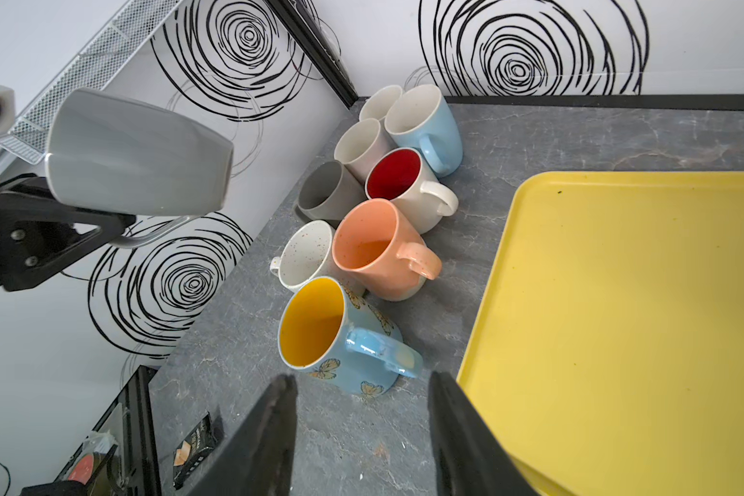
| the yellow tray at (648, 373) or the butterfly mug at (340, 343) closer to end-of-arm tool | butterfly mug |
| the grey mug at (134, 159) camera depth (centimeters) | 21.7 |
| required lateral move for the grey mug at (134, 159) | left |
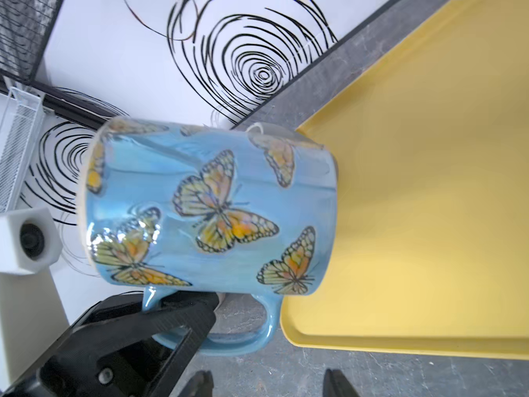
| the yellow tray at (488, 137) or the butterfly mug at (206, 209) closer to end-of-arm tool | butterfly mug |
